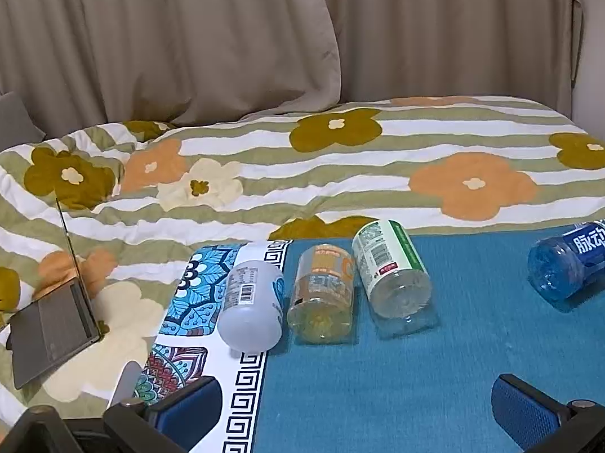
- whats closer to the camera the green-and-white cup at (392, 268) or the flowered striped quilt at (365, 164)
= green-and-white cup
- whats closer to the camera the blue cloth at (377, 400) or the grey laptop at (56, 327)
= blue cloth
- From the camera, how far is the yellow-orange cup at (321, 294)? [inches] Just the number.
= 14.5
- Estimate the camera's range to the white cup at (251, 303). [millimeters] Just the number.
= 364
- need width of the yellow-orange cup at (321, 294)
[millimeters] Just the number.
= 56
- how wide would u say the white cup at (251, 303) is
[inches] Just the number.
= 2.2
